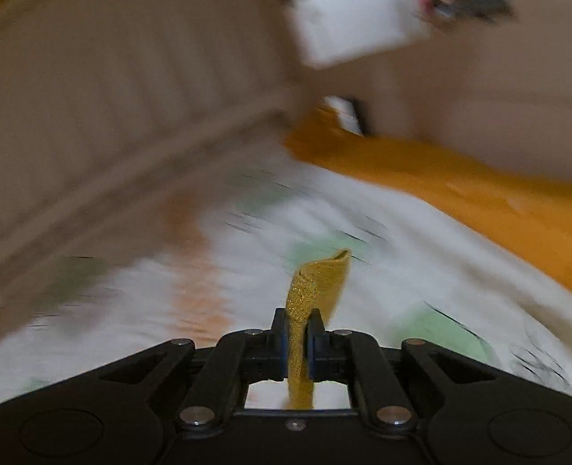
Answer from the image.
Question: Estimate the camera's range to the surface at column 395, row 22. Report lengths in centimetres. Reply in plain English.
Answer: The surface at column 395, row 22 is at a depth of 108.3 cm.

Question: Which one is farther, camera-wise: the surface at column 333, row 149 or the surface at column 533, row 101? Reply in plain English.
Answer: Of the two, the surface at column 333, row 149 and the surface at column 533, row 101, the farther is the surface at column 333, row 149.

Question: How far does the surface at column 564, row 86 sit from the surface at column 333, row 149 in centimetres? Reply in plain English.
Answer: The vector from the surface at column 333, row 149 to the surface at column 564, row 86 has a length of 57.4 cm.

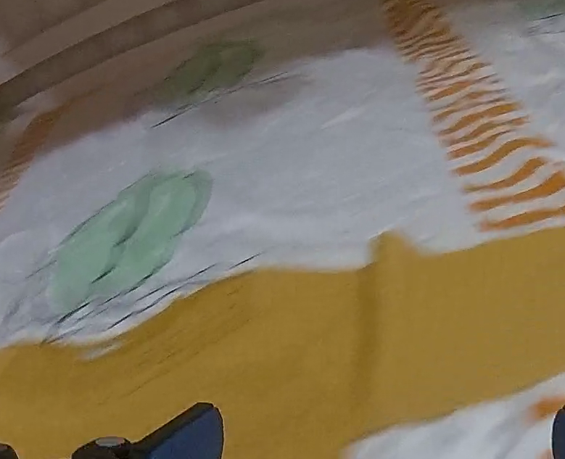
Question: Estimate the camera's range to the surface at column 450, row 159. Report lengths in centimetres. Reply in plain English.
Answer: The surface at column 450, row 159 is at a depth of 45.1 cm.

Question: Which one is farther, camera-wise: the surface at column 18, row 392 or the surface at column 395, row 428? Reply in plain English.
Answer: Of the two, the surface at column 18, row 392 and the surface at column 395, row 428, the farther is the surface at column 18, row 392.

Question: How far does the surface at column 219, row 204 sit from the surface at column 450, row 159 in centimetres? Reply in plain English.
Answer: The vector from the surface at column 450, row 159 to the surface at column 219, row 204 has a length of 22.7 cm.

